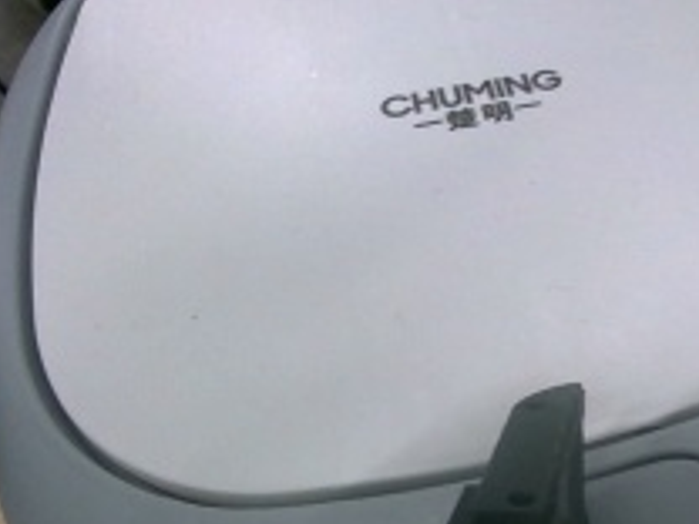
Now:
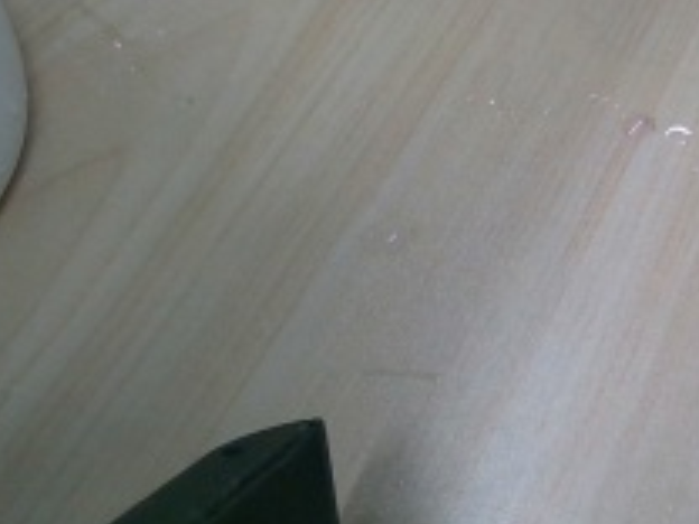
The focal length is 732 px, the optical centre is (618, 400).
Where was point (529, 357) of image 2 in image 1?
out of view
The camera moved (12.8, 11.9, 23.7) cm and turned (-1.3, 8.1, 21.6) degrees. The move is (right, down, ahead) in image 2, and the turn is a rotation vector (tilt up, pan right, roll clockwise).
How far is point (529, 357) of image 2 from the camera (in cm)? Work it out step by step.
In image 1: out of view, so can't triangulate
Depth by eye ≈ 11.2 cm
